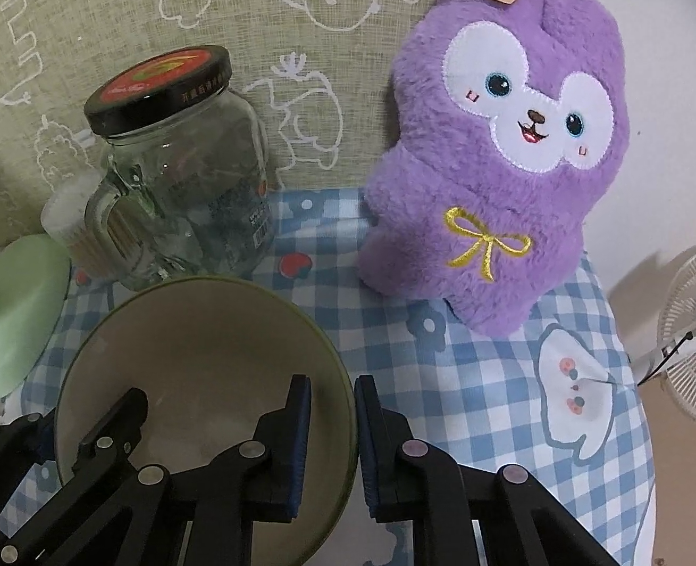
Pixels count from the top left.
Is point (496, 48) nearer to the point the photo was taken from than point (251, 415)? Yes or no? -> yes
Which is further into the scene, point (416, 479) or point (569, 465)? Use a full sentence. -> Depth comparison of point (416, 479) and point (569, 465): the farther is point (569, 465).
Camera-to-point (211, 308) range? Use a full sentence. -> Point (211, 308) sits 13.6 cm from the camera.
